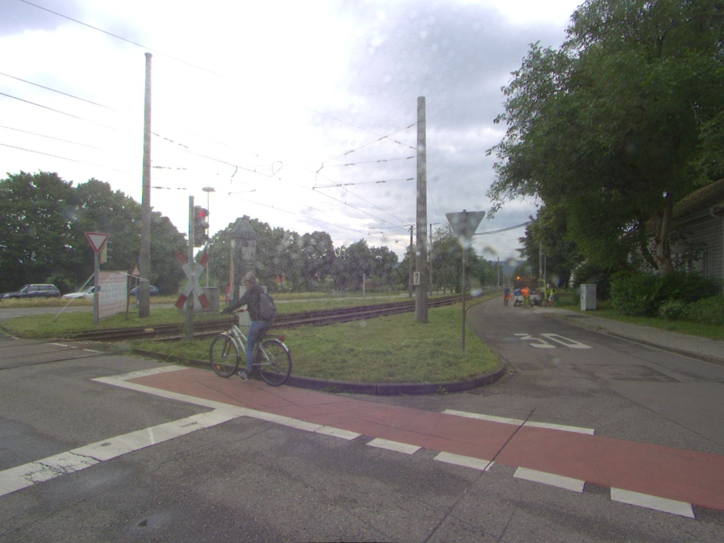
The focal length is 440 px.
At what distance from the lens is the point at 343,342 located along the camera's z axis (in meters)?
10.9

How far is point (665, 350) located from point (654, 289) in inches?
373

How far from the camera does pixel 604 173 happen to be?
20492mm

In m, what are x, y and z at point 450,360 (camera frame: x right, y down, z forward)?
(1.61, 1.57, 8.15)

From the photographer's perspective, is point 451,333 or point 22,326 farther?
point 22,326

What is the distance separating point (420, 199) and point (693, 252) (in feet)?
41.8

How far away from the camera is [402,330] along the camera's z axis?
1453 centimetres

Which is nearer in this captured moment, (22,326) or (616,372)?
(616,372)

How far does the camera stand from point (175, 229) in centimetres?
5945

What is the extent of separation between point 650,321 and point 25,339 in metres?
21.8

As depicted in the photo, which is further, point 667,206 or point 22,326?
point 667,206

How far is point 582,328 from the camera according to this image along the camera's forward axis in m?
18.0

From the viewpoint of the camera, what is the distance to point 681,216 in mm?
22707

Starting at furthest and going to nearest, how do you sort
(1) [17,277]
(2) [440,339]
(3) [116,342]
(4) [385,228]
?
(1) [17,277]
(4) [385,228]
(3) [116,342]
(2) [440,339]

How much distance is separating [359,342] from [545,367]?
4.01 m

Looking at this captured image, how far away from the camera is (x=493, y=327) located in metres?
18.3

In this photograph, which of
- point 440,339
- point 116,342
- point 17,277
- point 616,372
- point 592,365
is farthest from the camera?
point 17,277

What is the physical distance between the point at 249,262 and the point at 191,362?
58.3 ft

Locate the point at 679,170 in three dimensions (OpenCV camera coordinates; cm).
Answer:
(1354, -412, 1948)

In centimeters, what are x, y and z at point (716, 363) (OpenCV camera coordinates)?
(745, 186, 955)

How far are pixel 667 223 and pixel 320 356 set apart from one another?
18474mm

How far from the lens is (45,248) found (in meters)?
45.6

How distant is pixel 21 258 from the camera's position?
47485 millimetres
